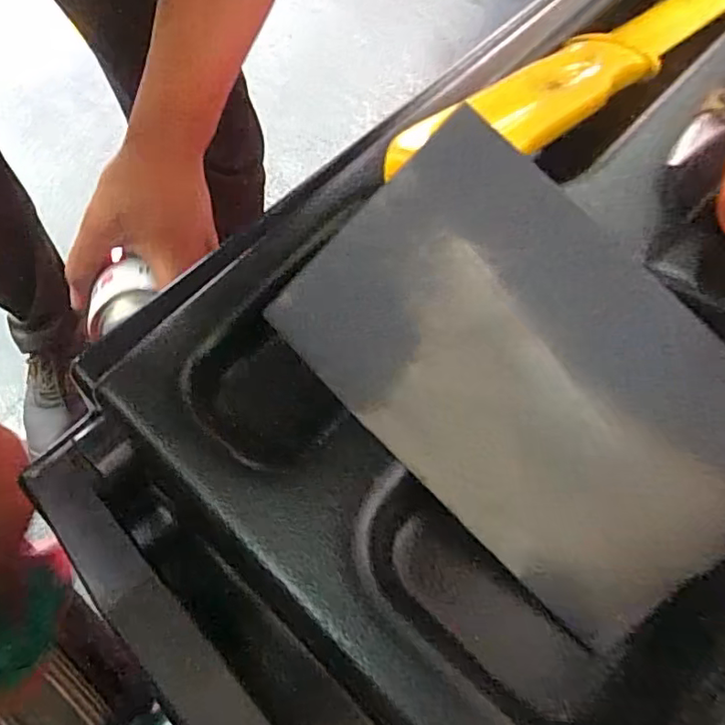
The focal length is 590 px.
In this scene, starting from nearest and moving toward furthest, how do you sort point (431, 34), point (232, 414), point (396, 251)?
point (396, 251) < point (232, 414) < point (431, 34)

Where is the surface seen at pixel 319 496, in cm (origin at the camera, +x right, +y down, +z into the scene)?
(-1.2, 3.3, 14.7)

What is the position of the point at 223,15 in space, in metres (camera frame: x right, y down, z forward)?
(-0.088, -0.215, 0.346)

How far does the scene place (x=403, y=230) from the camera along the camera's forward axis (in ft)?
0.45

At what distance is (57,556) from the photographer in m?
0.40

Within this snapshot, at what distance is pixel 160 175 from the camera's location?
36.0 centimetres

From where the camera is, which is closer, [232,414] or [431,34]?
[232,414]

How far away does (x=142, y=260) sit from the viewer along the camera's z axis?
343mm

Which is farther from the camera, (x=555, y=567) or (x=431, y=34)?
(x=431, y=34)

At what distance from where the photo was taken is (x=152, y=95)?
0.35 meters

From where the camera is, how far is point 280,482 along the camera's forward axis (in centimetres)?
14.8

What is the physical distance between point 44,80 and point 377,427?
1300 millimetres

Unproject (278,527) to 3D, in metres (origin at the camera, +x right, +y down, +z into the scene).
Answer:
(-0.022, 0.041, 0.147)

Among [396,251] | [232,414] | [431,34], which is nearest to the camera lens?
[396,251]

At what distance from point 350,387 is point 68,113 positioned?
50.58 inches

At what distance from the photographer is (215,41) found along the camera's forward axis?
1.153 feet

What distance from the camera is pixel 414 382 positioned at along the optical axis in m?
0.14

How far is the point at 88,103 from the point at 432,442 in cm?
130.2

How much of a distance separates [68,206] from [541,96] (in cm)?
119.2

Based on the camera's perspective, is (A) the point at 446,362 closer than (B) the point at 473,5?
Yes

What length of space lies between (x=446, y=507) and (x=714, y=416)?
60 millimetres

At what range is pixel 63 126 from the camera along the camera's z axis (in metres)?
1.14

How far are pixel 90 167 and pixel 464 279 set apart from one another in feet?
4.14
